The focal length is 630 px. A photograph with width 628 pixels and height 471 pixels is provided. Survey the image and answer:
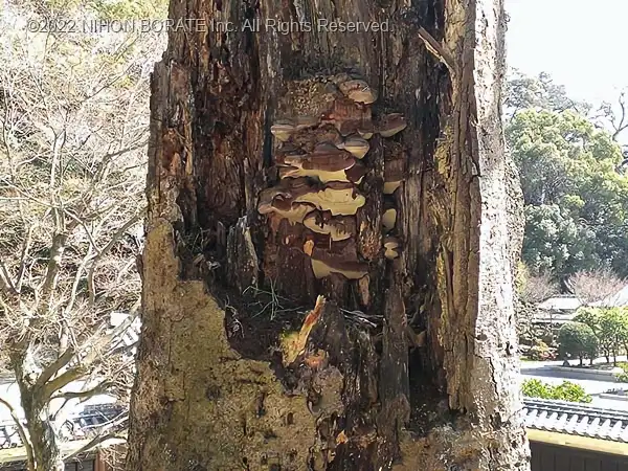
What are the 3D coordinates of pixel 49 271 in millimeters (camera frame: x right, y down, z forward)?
(-2134, 292, 5051)

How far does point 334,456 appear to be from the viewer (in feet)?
4.43

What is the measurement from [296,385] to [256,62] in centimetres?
82

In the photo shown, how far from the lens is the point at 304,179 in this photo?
1.48 metres

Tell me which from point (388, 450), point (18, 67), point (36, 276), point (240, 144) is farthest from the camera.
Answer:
point (36, 276)

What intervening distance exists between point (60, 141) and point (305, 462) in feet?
13.6

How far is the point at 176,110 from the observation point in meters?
1.55

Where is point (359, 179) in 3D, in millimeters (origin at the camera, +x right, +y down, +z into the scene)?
(106, -131, 1463)

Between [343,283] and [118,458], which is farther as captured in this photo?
[118,458]

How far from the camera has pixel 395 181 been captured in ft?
4.96

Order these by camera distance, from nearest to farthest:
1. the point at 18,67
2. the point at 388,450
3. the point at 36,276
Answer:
the point at 388,450, the point at 18,67, the point at 36,276

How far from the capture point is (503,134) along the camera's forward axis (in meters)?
1.50

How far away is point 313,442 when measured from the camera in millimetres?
1333

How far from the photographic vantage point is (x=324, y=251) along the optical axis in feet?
4.95

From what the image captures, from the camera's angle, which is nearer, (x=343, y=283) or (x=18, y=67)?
(x=343, y=283)

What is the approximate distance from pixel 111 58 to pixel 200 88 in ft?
12.5

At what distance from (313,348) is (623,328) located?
8.41m

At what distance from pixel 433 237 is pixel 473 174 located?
0.19 meters

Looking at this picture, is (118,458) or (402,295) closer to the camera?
(402,295)

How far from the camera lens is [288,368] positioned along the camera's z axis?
1.35 meters

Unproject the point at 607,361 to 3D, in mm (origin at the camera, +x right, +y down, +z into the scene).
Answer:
(4279, 1838, 9117)

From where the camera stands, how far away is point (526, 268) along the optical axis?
985 cm

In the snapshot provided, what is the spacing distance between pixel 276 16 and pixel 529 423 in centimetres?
490
